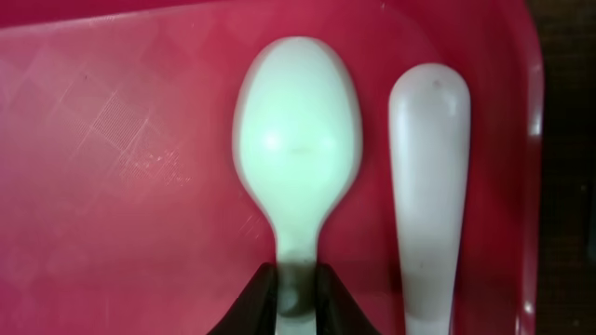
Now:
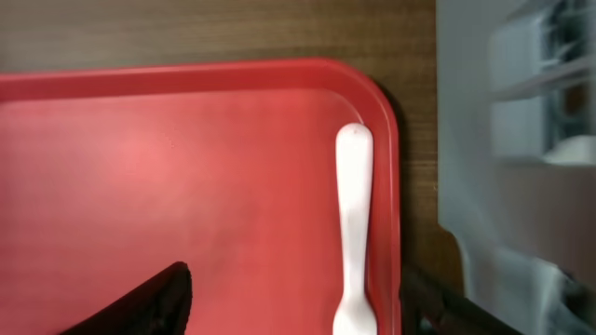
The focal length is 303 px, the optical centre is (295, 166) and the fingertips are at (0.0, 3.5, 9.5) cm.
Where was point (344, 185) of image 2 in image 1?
[408, 193]
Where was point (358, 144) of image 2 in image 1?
[440, 109]
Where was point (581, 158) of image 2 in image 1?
out of view
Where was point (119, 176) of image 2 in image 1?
out of view
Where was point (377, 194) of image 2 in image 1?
[480, 221]
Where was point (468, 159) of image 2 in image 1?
out of view
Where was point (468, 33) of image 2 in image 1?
out of view
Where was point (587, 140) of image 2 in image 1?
out of view
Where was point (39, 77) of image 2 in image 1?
out of view
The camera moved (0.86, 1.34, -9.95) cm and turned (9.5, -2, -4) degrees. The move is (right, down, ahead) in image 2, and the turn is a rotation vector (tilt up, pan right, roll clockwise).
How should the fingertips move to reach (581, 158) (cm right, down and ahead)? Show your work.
Match in image 1: out of view, so can't triangulate
Depth by eye ≈ 9.2 cm
Right of the camera ≈ 8.9 cm
Down from the camera ≈ -0.2 cm
Offset = (right, down, depth) - fingertips = (8.9, -0.2, 9.2) - (0.0, 3.5, 9.5) = (8.9, -3.7, -0.3) cm
Is that point where the fingertips would close? no
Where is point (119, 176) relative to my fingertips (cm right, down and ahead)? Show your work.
Match in image 1: out of view, so can't triangulate
Depth by eye ≈ 20.2 cm
Right of the camera = (x - centre x) * depth / focal length = (119 - 295) * 20.2 / 303 = -11.7 cm
Down from the camera = (y - centre y) * depth / focal length = (176 - 166) * 20.2 / 303 = 0.7 cm
Offset = (right, down, depth) - fingertips = (-11.7, 0.7, 20.2) - (0.0, 3.5, 9.5) = (-11.7, -2.8, 10.7) cm
Is that point where the fingertips would close? no
